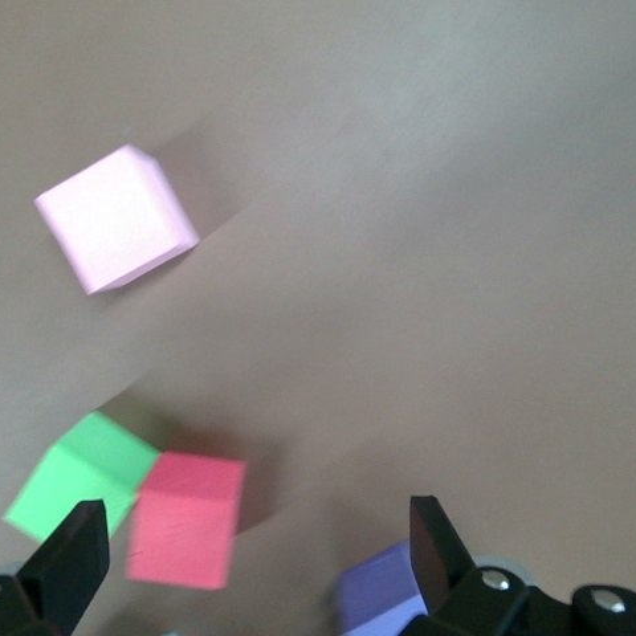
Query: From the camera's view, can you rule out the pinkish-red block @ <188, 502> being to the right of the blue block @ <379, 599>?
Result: yes
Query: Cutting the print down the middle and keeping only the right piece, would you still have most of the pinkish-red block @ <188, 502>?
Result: no
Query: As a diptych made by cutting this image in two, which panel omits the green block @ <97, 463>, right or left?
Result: right
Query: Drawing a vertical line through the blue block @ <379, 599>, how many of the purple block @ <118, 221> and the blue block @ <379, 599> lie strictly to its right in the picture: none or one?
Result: none
